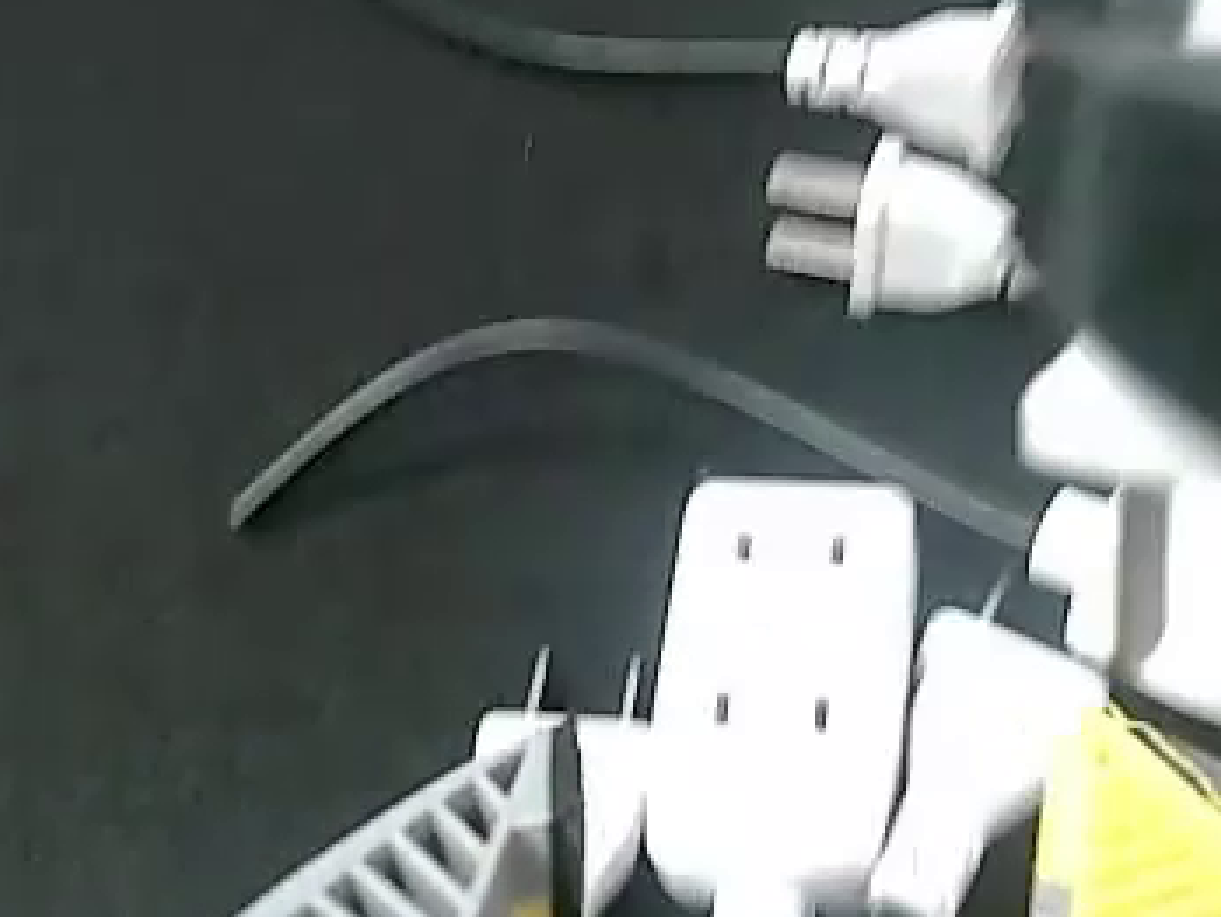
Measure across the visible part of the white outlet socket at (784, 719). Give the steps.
Physical size ≈ 3.0 cm
Edges: (656, 705), (900, 732)
Apparent size = sqrt((900 - 656)^2 + (732 - 705)^2) = 245 px
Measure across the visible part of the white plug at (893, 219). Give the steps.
Physical size ≈ 2.8 cm
Edges: (887, 138), (900, 309)
Apparent size = sqrt((900 - 887)^2 + (309 - 138)^2) = 171 px
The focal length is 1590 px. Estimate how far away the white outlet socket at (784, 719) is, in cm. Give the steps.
Distance from the camera = focal length * physical size / apparent size = 1590 * 3.0 / 245 = 19.5 cm
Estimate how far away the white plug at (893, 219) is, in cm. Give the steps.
Distance from the camera = focal length * physical size / apparent size = 1590 * 2.8 / 171 = 26.0 cm
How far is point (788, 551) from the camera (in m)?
0.208
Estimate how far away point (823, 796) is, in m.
0.189
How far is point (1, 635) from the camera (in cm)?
24.1
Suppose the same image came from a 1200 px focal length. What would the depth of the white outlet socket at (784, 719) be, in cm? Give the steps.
Distance from the camera = focal length * physical size / apparent size = 1200 * 3.0 / 245 = 14.7 cm
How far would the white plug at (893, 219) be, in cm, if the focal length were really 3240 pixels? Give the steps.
Distance from the camera = focal length * physical size / apparent size = 3240 * 2.8 / 171 = 53.1 cm
